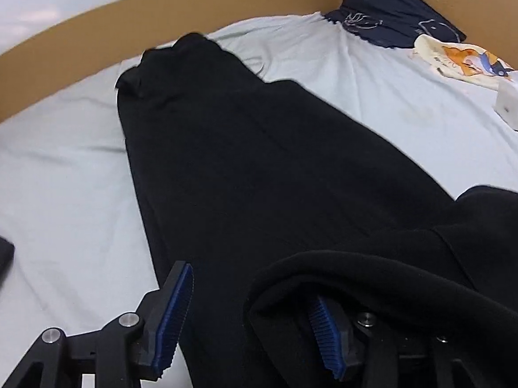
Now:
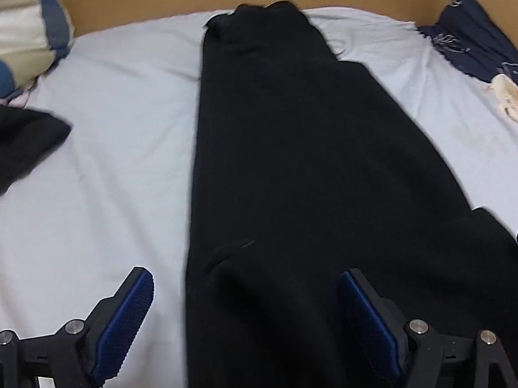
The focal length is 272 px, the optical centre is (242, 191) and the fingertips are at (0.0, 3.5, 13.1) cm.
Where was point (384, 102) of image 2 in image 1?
[329, 120]
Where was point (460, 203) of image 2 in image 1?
[438, 195]
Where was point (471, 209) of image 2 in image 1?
[452, 198]
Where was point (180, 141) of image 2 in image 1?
[130, 233]
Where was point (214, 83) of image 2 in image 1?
[144, 151]
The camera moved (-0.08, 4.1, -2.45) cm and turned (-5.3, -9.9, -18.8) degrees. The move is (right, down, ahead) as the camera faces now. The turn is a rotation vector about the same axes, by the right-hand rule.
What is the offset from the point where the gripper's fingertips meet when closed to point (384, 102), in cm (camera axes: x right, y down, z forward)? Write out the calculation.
In image 1: (329, 120)
Lens distortion: too large to triangulate
Depth by eye ≈ 28.2 cm
Right of the camera ≈ 17.1 cm
Down from the camera ≈ -10.8 cm
From the fingertips = (right, down, depth) − fingertips = (17.1, -10.8, 28.2) − (0.0, 3.5, 13.1) = (17.1, -14.3, 15.1) cm
Would closing now pinch that exact spot? no
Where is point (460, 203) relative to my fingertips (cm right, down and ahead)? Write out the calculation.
In image 1: (438, 195)
Lens distortion: too large to triangulate
Depth by eye ≈ 18.8 cm
Right of the camera ≈ 19.7 cm
Down from the camera ≈ 1.0 cm
From the fingertips = (right, down, depth) − fingertips = (19.7, 1.0, 18.8) − (0.0, 3.5, 13.1) = (19.7, -2.5, 5.7) cm
Would closing now pinch that exact spot? no
